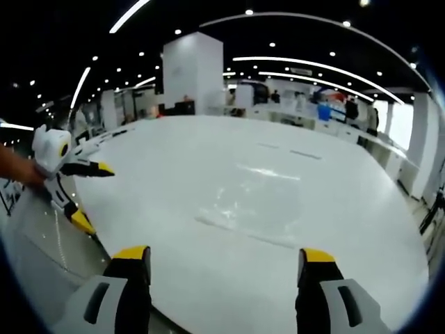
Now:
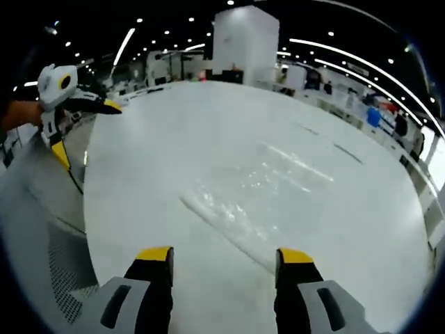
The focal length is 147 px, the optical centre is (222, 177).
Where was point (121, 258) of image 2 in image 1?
hidden
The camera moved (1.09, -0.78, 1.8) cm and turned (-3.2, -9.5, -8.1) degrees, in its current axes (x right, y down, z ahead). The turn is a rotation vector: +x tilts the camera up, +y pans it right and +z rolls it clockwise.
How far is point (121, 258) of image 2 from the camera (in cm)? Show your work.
Same point in image 1: hidden, so can't triangulate
Depth ≈ 14.7 cm
